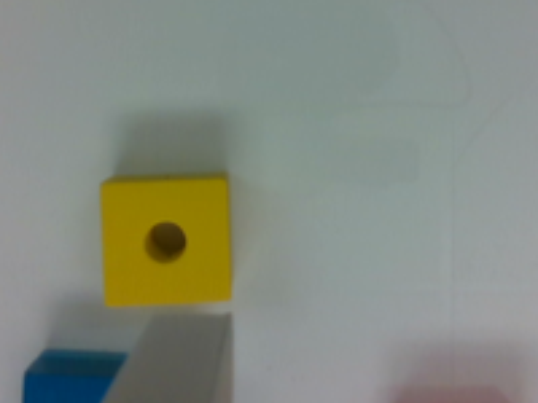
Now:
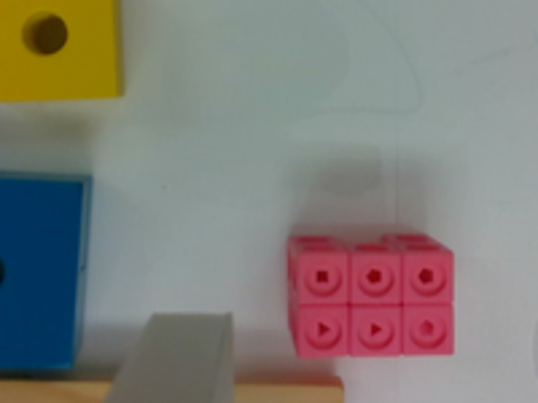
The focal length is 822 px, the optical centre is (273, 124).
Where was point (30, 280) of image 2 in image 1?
out of view
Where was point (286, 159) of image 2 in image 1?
[385, 342]
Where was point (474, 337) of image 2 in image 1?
out of view
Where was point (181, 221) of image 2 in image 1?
[285, 401]
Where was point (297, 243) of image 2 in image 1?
out of view
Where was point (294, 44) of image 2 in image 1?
[393, 232]
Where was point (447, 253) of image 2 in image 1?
out of view
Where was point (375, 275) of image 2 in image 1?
out of view
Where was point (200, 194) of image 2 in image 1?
[303, 375]
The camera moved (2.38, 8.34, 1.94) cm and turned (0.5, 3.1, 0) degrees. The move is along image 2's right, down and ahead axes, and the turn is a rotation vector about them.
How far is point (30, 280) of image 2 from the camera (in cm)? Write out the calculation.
In image 1: out of view, so can't triangulate
Depth: about 30.8 cm
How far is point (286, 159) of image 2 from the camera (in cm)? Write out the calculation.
In image 1: (385, 342)
Lens distortion: small
Corrected for the turn = (385, 342) rotated by (-0.5, -3.1, 0) degrees = (340, 348)
Disparity in y = 348 - 159 = 189 px
Pixels from centre = 348 - 124 = 224 px
Depth = (focal length * move down - pixels from centre * move ahead) / disparity = (822 * 8.34 - 224 * 1.94) / 189 = (6855.48 - 434.56) / 189 = 6420.92 / 189 = 34.0 cm
